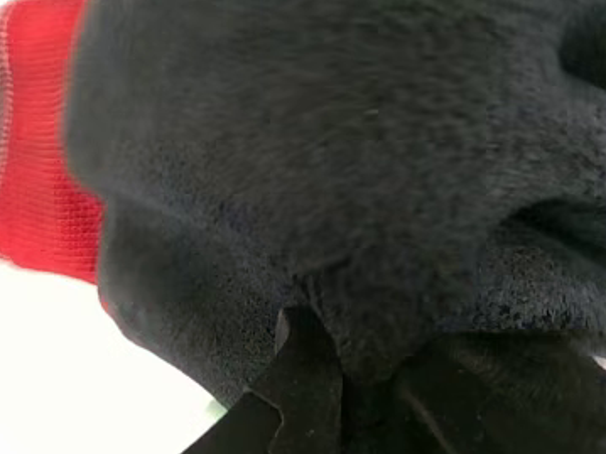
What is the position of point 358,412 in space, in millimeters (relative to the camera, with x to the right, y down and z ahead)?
(8, 25, 90)

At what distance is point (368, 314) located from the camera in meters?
0.10

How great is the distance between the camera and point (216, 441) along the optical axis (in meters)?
0.06

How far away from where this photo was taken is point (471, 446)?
6.2cm

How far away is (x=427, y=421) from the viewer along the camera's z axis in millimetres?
67

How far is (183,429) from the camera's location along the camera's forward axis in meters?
0.32

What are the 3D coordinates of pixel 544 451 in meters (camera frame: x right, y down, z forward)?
(0.022, 0.021, 0.061)

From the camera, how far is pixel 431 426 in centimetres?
6.6

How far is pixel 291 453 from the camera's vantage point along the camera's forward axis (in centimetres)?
6.0

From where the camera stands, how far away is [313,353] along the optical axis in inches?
3.28

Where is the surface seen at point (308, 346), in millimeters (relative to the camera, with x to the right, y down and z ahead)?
(1, 15, 85)

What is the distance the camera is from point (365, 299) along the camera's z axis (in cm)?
9.6
